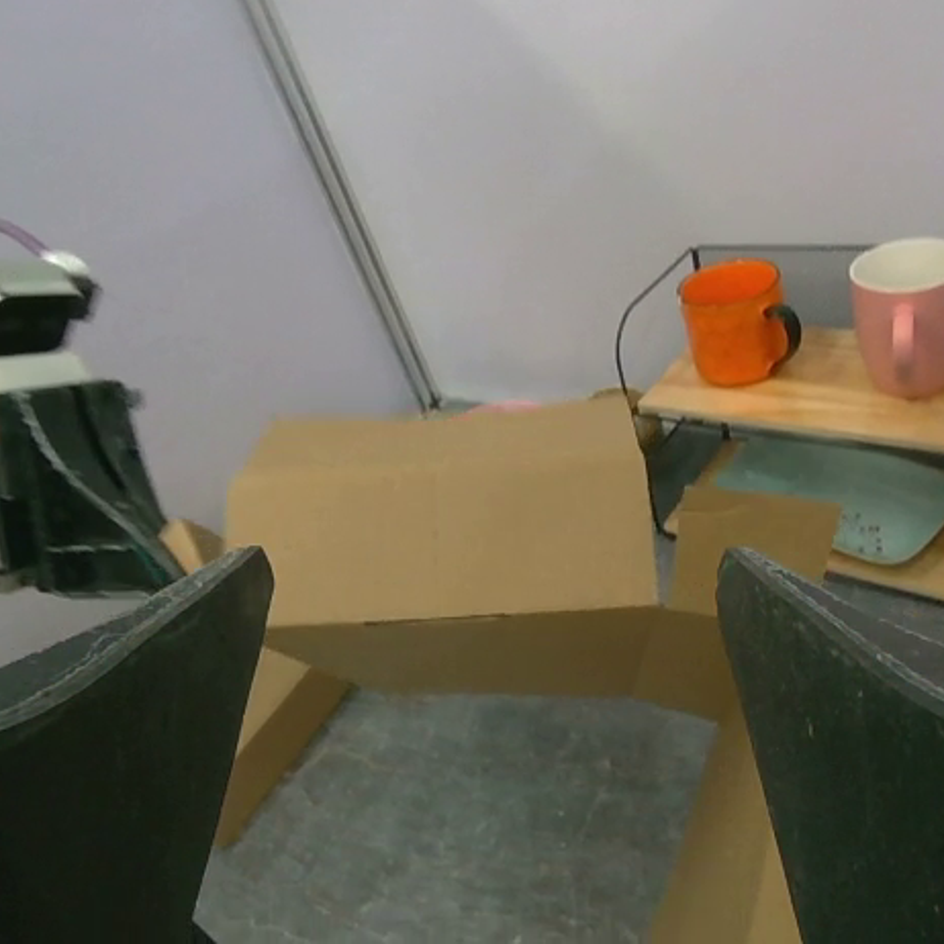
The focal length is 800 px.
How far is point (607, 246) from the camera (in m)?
0.90
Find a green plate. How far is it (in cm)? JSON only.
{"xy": [898, 499], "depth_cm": 73.1}
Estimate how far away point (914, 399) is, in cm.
62.3
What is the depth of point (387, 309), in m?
1.17
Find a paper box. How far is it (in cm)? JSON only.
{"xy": [470, 554], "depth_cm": 32.2}
